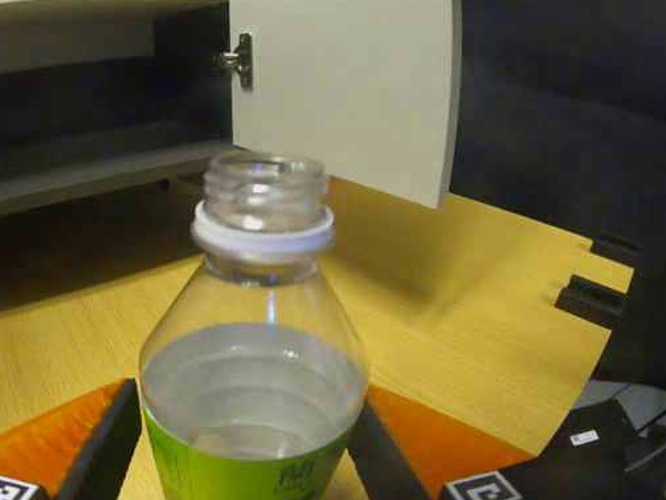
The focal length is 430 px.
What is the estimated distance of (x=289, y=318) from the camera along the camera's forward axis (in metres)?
0.100

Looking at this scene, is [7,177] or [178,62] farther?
[178,62]

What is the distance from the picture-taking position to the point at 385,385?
29.8 cm

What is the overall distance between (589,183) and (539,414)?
1204 mm

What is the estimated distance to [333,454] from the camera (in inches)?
4.46

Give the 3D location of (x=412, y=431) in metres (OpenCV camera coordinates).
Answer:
(0.026, 0.061, 0.115)

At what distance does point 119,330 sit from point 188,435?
271mm

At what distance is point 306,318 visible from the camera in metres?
0.102

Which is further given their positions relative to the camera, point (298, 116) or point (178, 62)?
point (178, 62)

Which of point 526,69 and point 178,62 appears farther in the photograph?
point 526,69

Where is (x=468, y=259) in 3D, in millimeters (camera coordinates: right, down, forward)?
(160, 15, 482)

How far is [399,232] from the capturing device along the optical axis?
53.6 centimetres

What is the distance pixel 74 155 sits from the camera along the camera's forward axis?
0.392 meters

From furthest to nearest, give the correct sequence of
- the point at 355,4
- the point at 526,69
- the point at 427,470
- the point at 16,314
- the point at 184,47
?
the point at 526,69 → the point at 184,47 → the point at 16,314 → the point at 355,4 → the point at 427,470

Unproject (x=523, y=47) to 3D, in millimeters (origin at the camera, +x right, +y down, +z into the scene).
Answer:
(569, -604, 974)

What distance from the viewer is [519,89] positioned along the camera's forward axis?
101.9 centimetres

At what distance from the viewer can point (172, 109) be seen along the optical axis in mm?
526

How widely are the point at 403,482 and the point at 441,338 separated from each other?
10.68 inches

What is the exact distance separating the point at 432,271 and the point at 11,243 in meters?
0.512

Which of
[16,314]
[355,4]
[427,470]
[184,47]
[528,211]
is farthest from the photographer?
[528,211]

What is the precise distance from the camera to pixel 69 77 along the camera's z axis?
1.537ft

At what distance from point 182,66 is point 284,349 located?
1.666ft
